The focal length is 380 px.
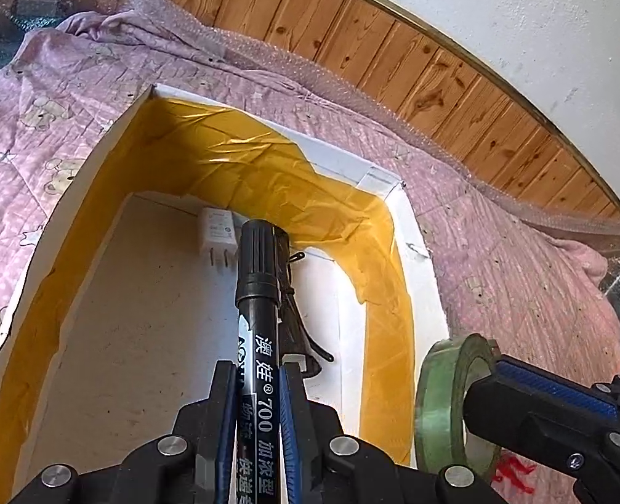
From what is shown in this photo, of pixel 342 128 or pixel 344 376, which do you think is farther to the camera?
pixel 342 128

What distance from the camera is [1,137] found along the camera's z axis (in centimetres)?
29.0

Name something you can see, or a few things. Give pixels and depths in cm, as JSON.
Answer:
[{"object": "box", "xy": [404, 252], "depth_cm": 28.1}]

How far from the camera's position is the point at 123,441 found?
19.8cm

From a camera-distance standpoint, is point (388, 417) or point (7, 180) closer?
point (388, 417)

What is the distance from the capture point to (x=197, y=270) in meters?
0.309

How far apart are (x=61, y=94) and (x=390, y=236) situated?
42.6 centimetres

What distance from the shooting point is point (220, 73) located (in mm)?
577

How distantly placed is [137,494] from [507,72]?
0.794 meters

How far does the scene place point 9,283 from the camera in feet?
0.720

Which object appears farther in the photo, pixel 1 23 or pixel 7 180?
pixel 1 23

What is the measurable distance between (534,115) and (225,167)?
0.677 metres

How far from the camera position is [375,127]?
26.90 inches

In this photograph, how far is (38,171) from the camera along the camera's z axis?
29.3 centimetres

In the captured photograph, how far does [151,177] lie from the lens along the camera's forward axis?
1.037ft

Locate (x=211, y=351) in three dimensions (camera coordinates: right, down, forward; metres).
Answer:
(-0.073, 0.075, 0.270)

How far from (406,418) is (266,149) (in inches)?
8.86

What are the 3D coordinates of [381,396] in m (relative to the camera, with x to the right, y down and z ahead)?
(0.052, 0.099, 0.246)
